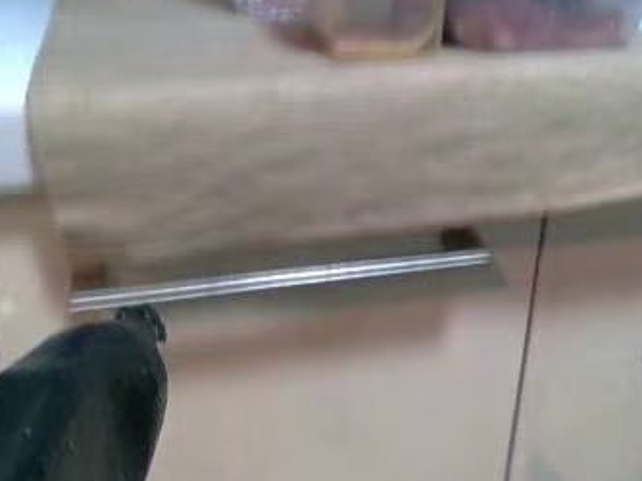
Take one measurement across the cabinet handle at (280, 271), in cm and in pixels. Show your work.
Actual size: about 20.0 cm
Endpoints: (72, 298), (480, 247)
Size in the image = sqrt((480 - 72)^2 + (298 - 247)^2) = 411 px
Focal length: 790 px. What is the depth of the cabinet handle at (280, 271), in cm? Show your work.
Distance = focal length * actual size / size in the image = 790 * 20.0 / 411 = 38.4 cm
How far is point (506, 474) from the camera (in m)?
0.501
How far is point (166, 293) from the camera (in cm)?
35.6
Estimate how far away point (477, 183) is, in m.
0.357
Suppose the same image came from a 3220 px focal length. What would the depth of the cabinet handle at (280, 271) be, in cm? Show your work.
Distance = focal length * actual size / size in the image = 3220 * 20.0 / 411 = 156.7 cm
